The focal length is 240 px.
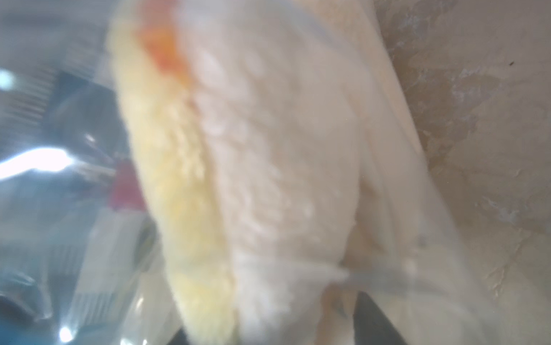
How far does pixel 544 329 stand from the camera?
0.119 m

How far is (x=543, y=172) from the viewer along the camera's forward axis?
0.131m

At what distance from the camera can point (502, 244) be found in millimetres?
137

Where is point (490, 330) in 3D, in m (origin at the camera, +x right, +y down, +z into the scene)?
(0.123, 0.083, 0.133)

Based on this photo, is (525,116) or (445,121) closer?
(525,116)

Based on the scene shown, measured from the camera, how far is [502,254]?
0.136m

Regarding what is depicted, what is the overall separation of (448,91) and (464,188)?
69mm

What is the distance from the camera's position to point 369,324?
0.252 feet

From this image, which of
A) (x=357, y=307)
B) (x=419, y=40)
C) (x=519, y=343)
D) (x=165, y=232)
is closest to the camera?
(x=165, y=232)

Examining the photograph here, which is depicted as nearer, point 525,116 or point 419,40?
point 525,116

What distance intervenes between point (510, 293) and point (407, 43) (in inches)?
7.42

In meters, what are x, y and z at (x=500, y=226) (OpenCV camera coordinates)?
(0.136, 0.030, 0.140)

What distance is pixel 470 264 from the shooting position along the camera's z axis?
0.478 feet

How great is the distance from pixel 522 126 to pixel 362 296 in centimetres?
14.8

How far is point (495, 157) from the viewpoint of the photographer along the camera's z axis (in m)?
0.148

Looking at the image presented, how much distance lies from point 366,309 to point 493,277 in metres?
0.112

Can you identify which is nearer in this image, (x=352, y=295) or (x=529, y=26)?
(x=352, y=295)

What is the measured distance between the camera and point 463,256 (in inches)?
5.86

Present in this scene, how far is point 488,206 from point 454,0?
156 millimetres

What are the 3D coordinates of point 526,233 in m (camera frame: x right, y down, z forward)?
(0.143, 0.032, 0.131)

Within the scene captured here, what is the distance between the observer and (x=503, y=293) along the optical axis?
0.133 meters

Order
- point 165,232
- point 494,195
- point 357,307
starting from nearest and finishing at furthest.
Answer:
point 165,232 < point 357,307 < point 494,195
